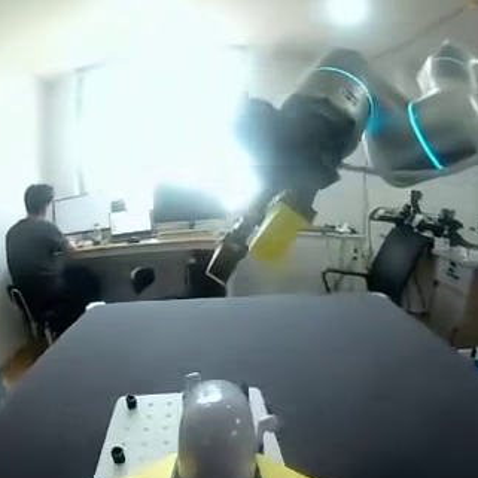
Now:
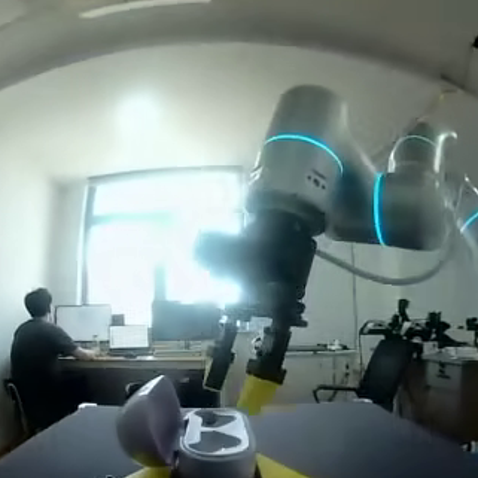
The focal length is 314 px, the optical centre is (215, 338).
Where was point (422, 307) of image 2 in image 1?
[435, 201]
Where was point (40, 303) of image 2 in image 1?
[39, 198]
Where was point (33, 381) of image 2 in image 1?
[37, 281]
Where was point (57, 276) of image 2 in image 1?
[52, 169]
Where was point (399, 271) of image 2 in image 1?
hidden
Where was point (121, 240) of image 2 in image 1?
[116, 126]
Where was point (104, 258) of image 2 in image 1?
[100, 145]
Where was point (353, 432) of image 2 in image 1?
[371, 334]
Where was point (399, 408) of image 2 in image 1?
[408, 301]
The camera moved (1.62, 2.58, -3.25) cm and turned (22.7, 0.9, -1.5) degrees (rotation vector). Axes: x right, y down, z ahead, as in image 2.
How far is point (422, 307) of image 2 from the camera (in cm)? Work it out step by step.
Same point in image 1: (435, 201)
Lens distortion: too large to triangulate
Depth by eye ≈ 245.0 cm
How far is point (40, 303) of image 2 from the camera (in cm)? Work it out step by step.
Same point in image 1: (39, 198)
Lens distortion: too large to triangulate
Depth by eye ≈ 186.0 cm
